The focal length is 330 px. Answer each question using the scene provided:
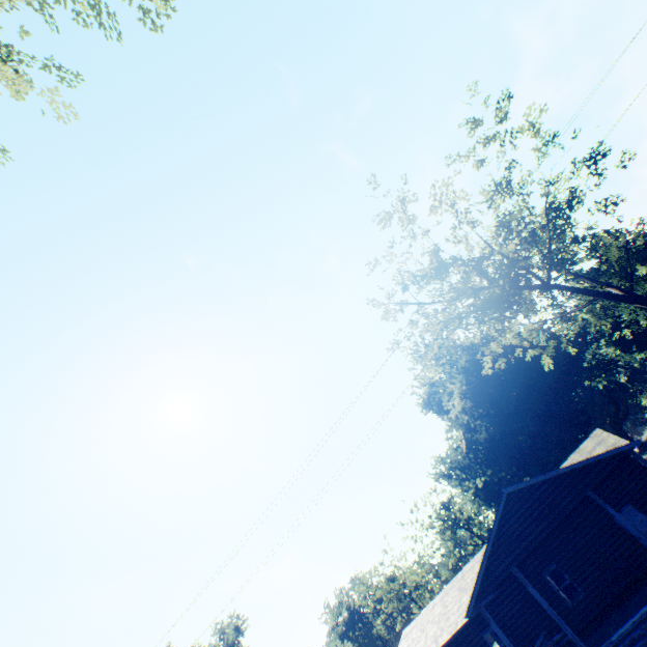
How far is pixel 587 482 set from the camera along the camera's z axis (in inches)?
588

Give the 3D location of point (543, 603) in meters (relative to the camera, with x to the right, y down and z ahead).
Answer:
(9.67, 12.23, 14.54)

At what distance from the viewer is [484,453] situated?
122ft

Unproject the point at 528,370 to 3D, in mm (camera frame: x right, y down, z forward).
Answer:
(27294, 6222, 43916)

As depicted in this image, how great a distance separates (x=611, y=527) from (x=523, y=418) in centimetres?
2052

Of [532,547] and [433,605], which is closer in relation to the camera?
[532,547]

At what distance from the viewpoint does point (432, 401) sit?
4543 cm

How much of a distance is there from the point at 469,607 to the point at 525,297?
1783 cm

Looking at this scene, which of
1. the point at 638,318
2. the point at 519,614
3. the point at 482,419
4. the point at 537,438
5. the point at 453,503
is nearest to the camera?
the point at 519,614

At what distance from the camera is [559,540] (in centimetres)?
1854

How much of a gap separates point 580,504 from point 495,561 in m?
6.32

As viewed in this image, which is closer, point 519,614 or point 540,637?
point 540,637

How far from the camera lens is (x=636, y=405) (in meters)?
71.8

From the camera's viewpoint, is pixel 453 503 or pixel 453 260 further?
pixel 453 503

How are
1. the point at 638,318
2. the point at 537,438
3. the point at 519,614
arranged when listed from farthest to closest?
the point at 638,318
the point at 537,438
the point at 519,614

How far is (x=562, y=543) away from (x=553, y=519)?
17.2 ft

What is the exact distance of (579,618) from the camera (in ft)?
56.1

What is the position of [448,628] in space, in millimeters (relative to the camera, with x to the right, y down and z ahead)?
(7544, 18248, 19944)

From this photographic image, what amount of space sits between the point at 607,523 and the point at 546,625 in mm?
6347

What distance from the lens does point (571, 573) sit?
17796 millimetres

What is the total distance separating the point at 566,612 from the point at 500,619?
3538mm

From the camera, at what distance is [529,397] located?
135ft

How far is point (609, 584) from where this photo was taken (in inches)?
644
